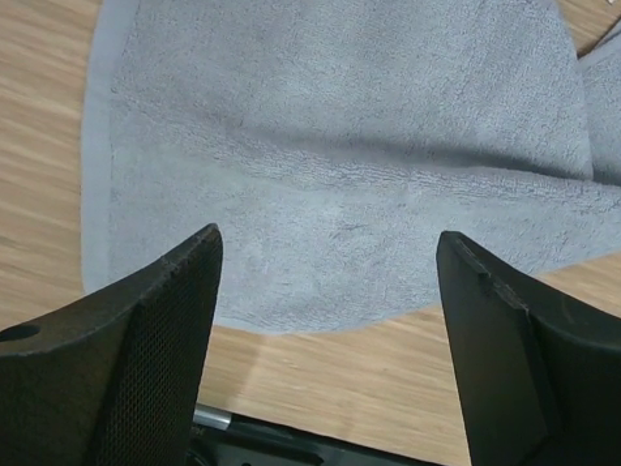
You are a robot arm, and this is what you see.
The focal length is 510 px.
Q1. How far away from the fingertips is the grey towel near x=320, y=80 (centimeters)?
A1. 12.1

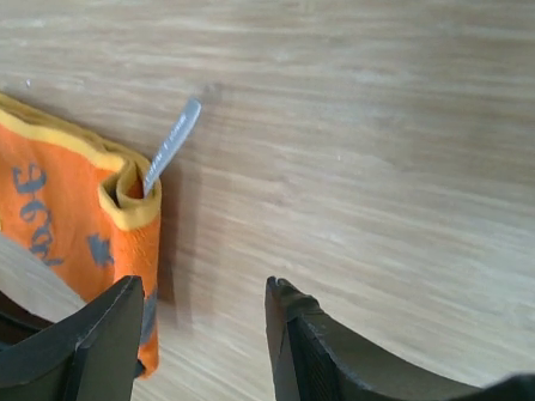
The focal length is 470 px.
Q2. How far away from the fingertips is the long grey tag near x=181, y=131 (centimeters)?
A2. 11.8

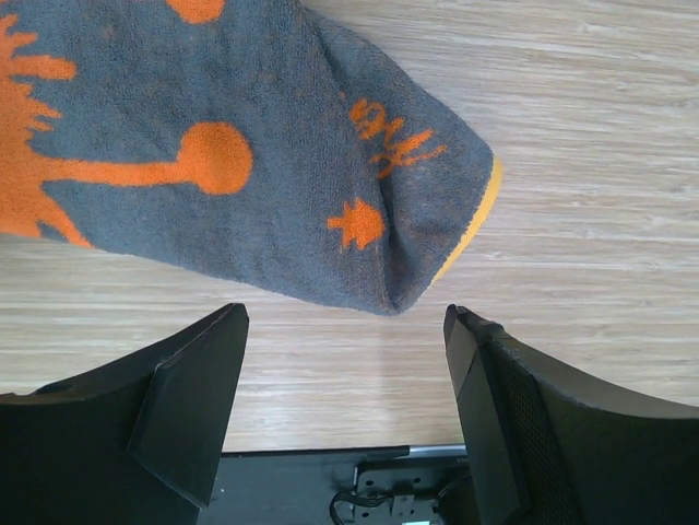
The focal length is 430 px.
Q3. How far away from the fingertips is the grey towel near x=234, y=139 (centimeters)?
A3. 11.5

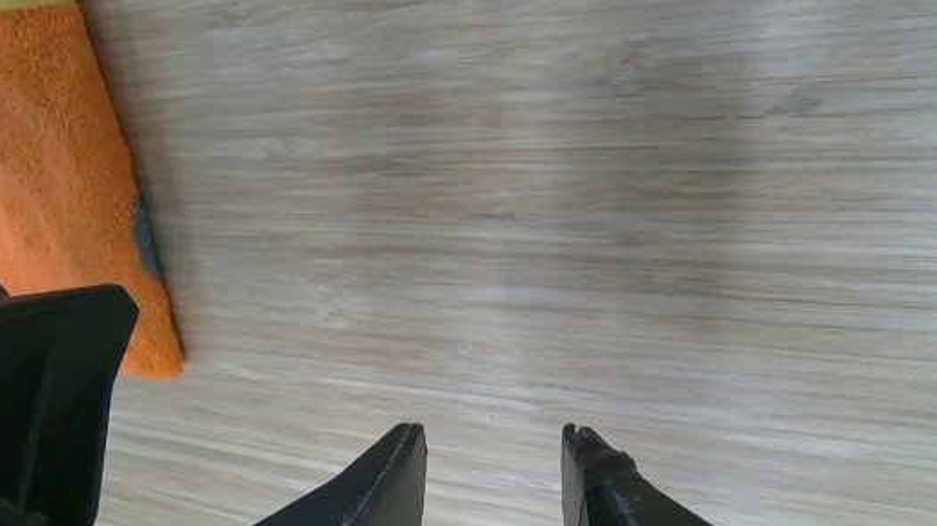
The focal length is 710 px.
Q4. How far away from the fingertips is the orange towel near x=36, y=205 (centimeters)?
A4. 16.7

